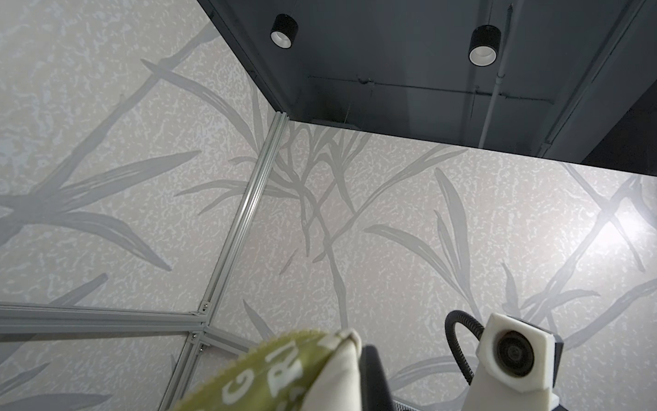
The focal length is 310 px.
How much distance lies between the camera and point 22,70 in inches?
16.81

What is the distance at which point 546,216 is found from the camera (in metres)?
0.666

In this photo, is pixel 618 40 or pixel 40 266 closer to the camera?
pixel 40 266

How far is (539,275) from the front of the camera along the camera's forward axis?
641 mm

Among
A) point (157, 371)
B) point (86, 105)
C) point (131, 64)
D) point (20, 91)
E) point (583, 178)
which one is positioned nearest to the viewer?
point (20, 91)

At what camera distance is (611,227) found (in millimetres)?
621

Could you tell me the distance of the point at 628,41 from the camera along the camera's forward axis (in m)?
1.789

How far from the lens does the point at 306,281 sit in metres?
0.792

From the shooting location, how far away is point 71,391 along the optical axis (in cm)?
58.7

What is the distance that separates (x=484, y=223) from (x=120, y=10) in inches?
30.99

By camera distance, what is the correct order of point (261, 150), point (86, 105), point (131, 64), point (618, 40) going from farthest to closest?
point (618, 40)
point (261, 150)
point (131, 64)
point (86, 105)

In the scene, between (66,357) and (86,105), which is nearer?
(86,105)

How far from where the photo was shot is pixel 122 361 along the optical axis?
660 mm

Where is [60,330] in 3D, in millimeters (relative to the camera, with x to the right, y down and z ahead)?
(-382, 165, 506)

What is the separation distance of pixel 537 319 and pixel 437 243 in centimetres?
24.5

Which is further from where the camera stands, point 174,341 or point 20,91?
point 174,341

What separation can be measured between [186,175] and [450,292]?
0.622m

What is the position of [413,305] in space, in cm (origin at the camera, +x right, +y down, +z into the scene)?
(19.6, 20.8, 70.2)

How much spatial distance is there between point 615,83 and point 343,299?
270.3 centimetres

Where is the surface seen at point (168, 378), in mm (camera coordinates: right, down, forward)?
(-356, 363, 777)

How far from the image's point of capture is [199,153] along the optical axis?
2.354ft

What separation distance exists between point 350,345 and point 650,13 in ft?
8.828

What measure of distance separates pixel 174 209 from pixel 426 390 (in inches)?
24.70
